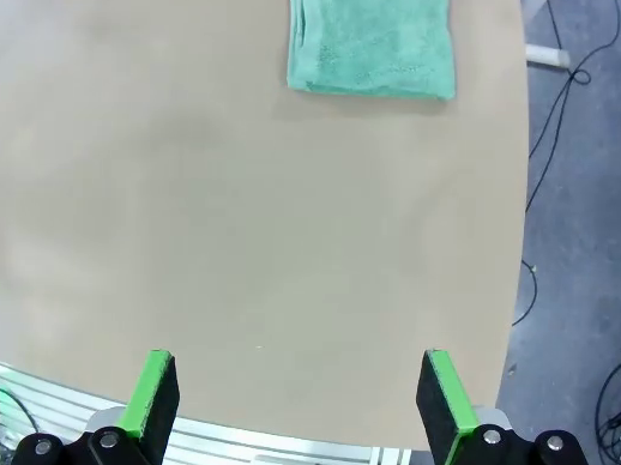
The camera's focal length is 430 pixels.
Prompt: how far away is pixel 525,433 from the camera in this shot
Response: About 1.283 m

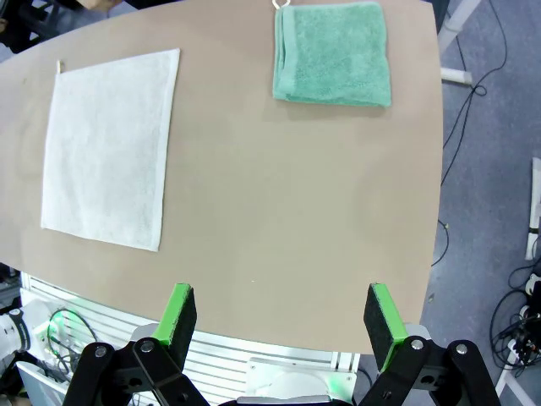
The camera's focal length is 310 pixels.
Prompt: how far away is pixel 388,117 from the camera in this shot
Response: About 0.418 m

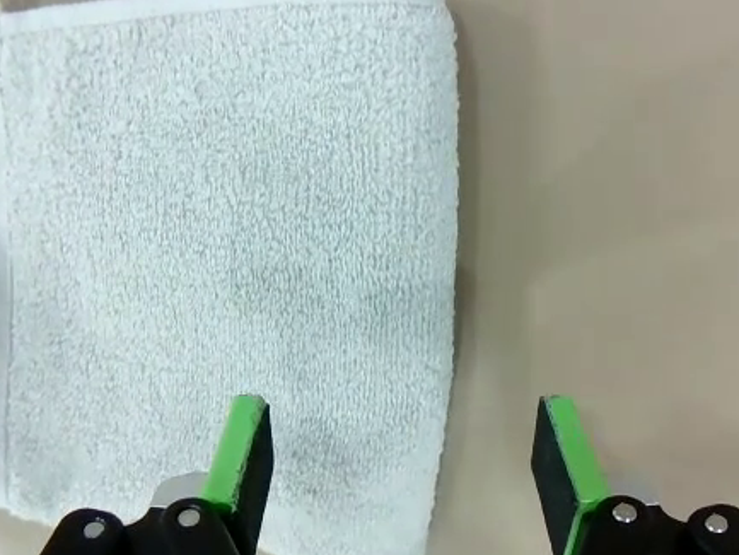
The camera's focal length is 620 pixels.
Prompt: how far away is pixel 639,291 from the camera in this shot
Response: About 0.164 m

